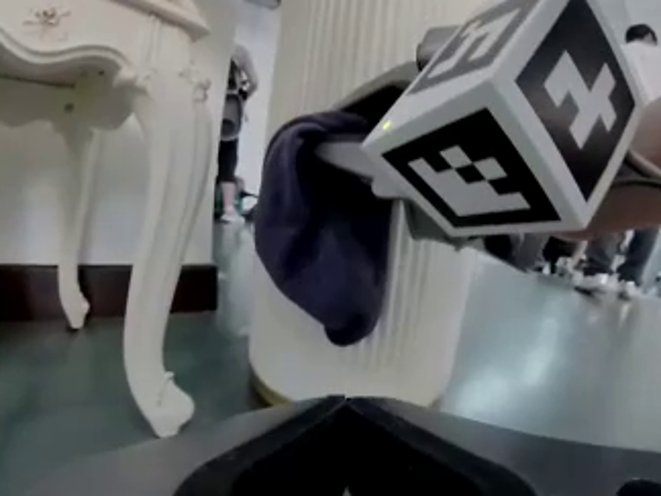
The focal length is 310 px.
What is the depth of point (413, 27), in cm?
23.9
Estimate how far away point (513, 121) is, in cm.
7.3
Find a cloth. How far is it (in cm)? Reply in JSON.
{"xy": [323, 229], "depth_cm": 23.1}
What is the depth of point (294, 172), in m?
0.212
